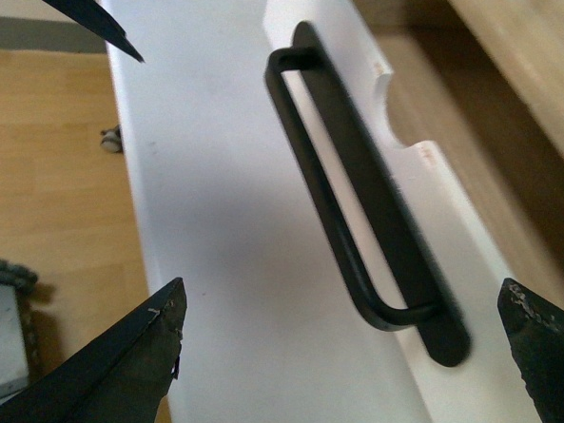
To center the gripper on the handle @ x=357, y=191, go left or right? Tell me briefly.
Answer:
Right for the handle @ x=357, y=191.
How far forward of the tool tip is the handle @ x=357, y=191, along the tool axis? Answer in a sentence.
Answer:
That'd be 9.5 cm.
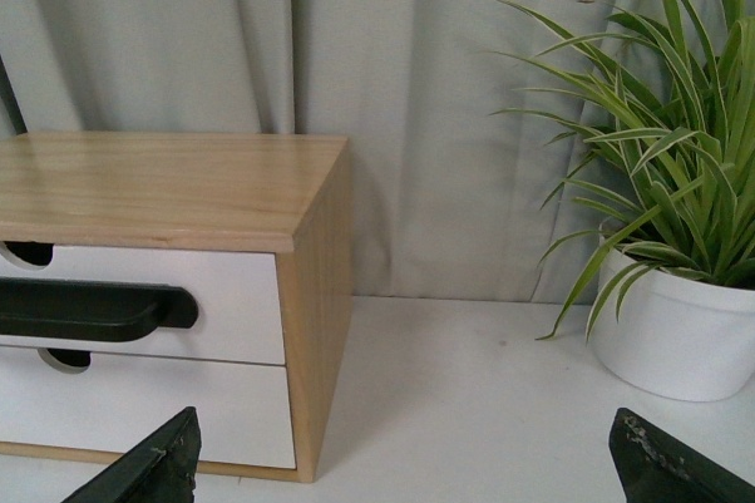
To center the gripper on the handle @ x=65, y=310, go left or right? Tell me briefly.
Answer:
Left for the handle @ x=65, y=310.
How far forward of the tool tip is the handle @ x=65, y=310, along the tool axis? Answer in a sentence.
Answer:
That'd be 17.8 cm.
